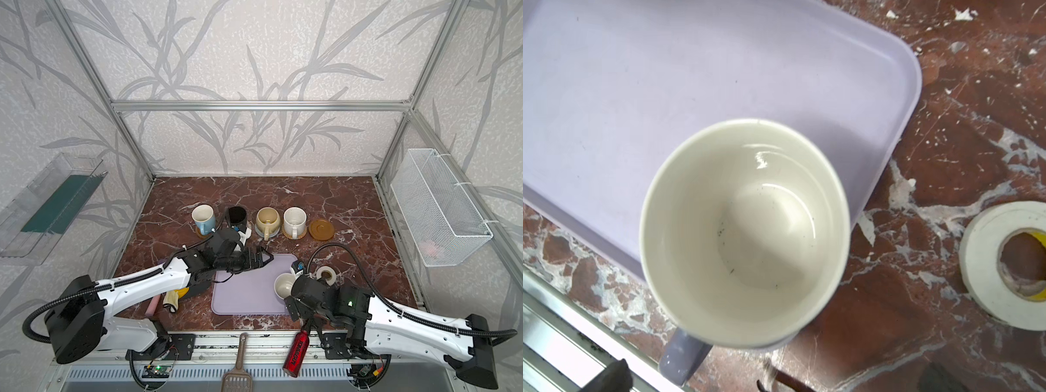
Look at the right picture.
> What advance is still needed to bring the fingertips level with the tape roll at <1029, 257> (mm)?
Around 90 mm
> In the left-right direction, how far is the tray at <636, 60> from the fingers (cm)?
Left 10.2 cm
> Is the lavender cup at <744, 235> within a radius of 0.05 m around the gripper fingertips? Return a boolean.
False
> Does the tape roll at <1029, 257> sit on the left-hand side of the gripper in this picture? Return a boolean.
False
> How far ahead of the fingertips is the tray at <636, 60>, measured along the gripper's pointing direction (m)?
Around 0.194 m
